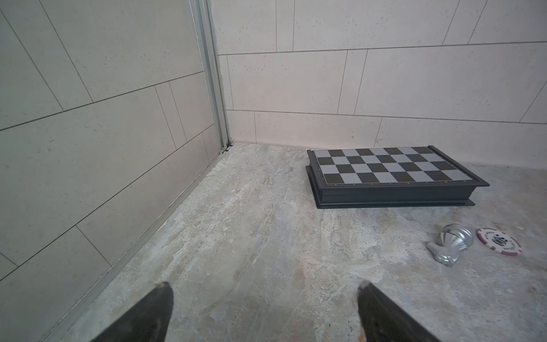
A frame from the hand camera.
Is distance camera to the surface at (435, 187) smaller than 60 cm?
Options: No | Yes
Yes
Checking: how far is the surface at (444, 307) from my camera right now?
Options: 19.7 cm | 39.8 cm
19.7 cm
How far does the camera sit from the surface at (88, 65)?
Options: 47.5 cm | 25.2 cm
25.2 cm
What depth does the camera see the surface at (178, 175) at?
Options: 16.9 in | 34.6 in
16.9 in
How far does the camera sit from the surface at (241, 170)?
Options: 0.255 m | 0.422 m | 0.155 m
0.422 m
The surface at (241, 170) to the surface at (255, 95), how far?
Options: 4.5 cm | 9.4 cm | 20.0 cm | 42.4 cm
20.0 cm
